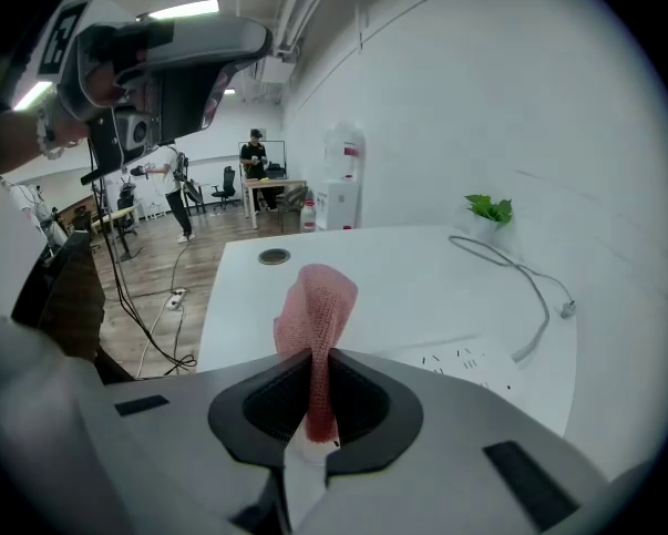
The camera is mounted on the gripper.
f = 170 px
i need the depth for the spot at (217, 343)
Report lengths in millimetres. 156
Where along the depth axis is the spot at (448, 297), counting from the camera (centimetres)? 25.9
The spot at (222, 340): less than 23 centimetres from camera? Yes.
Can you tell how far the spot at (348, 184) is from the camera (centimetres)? 132.0
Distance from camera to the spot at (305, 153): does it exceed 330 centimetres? No.
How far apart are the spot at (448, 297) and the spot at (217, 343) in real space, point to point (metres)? 0.345
